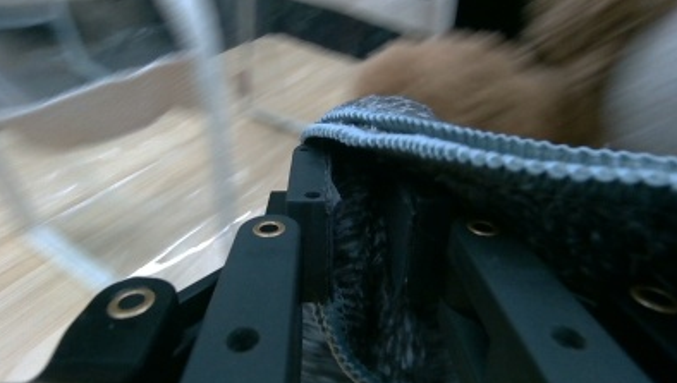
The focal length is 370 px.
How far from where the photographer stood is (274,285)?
6.0cm

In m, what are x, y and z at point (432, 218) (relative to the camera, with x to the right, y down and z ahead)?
(0.020, 0.006, 0.079)

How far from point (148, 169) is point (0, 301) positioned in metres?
0.146

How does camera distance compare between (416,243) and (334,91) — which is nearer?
(416,243)

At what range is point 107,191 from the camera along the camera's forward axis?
1.024ft

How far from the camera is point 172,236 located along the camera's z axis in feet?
0.938

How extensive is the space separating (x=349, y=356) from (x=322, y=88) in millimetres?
445

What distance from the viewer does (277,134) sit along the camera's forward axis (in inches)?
15.97

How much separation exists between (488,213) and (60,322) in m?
0.260

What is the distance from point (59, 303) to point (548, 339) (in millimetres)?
281

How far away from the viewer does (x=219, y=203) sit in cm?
31.8

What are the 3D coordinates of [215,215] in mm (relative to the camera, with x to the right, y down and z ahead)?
(-102, 20, 308)

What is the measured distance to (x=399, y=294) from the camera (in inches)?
3.58

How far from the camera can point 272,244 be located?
0.229 ft

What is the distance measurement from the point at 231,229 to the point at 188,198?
53mm

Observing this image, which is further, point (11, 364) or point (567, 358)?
point (11, 364)

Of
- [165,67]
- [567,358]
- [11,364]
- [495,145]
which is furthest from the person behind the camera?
[11,364]

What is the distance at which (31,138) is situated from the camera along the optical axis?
13.7 centimetres

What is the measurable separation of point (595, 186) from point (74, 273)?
0.297 meters

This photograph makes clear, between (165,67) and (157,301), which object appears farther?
(165,67)

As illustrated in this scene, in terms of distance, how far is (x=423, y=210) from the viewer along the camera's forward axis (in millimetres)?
79

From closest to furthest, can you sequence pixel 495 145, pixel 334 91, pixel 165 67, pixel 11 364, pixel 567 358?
1. pixel 567 358
2. pixel 495 145
3. pixel 165 67
4. pixel 11 364
5. pixel 334 91

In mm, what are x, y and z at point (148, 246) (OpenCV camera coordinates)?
(-142, 41, 275)
